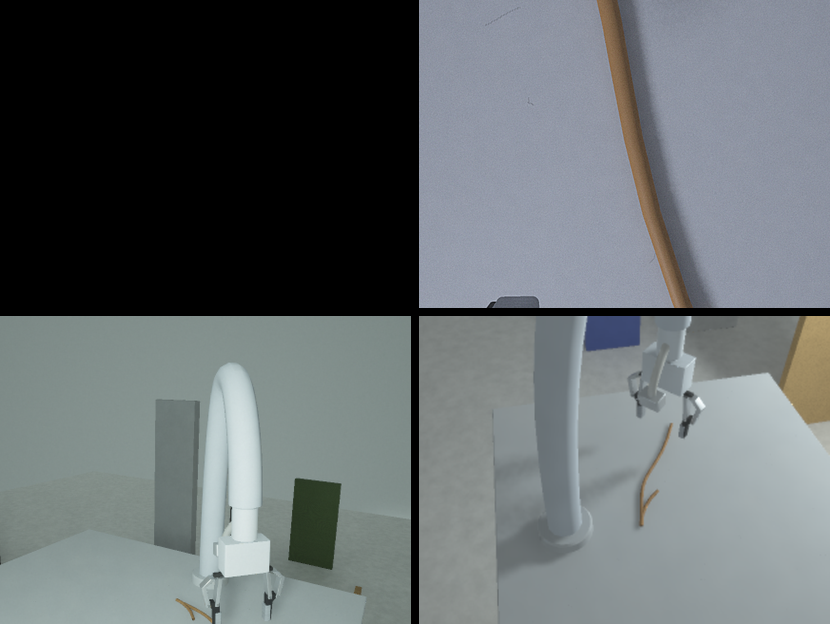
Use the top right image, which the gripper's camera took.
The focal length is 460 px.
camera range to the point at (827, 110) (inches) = 6
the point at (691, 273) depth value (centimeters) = 16
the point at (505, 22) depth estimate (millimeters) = 144
